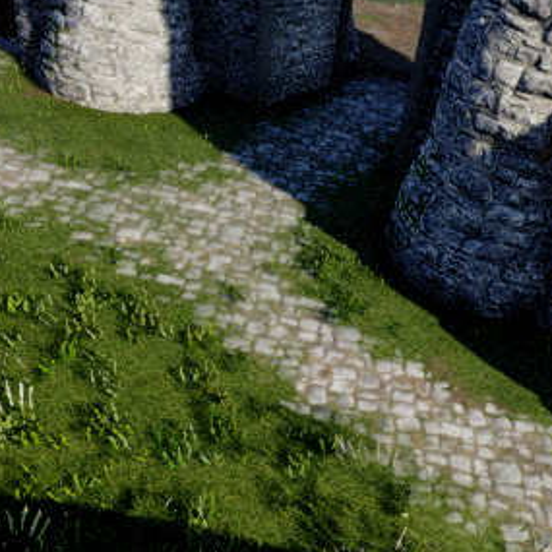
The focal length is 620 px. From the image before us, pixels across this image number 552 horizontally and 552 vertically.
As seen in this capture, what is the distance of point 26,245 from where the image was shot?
43.3 ft

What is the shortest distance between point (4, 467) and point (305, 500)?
4.07m

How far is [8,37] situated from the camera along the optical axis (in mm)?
21648

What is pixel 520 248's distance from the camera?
39.1 feet

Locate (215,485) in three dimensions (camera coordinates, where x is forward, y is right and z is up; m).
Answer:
(9.01, -0.79, -3.00)

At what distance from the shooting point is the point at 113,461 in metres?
9.28

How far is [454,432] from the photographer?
32.7 feet

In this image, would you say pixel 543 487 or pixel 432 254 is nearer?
pixel 543 487

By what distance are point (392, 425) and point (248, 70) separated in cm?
1292

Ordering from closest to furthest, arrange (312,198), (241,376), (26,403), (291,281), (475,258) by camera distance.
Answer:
(26,403) < (241,376) < (475,258) < (291,281) < (312,198)

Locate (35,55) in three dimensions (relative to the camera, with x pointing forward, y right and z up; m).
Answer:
(19.88, -6.61, 6.27)

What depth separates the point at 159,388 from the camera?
10.4m

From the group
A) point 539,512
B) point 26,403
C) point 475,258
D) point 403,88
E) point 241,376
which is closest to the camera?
point 539,512

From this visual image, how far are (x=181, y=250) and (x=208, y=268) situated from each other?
79cm

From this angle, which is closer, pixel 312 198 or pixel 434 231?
pixel 434 231

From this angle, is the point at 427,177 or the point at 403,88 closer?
the point at 427,177

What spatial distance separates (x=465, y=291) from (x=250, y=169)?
681 cm

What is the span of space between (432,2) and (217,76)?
25.8 feet

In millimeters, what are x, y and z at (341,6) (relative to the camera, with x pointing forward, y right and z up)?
(20589, 2297, 8701)

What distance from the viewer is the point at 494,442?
9.84m

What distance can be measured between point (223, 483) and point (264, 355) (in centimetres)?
270

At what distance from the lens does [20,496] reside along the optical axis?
8.77 m

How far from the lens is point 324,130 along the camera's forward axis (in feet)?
62.7
